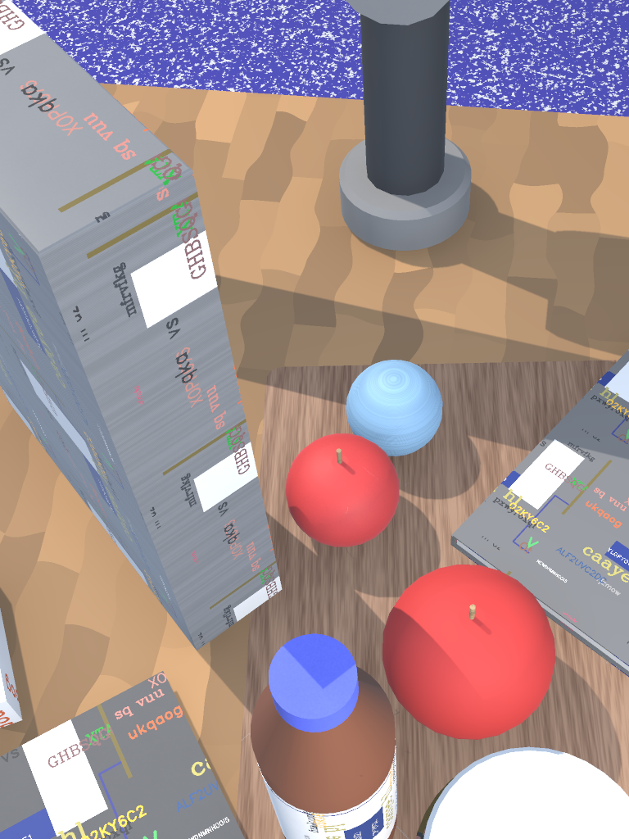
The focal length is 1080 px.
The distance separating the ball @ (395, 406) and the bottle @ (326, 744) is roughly 0.233m.
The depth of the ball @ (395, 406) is 0.569m.
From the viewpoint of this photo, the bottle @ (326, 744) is 0.373m away.
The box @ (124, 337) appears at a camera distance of 0.360m.
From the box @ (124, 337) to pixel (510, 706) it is 0.239m.
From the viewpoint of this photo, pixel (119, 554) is 0.586m away.
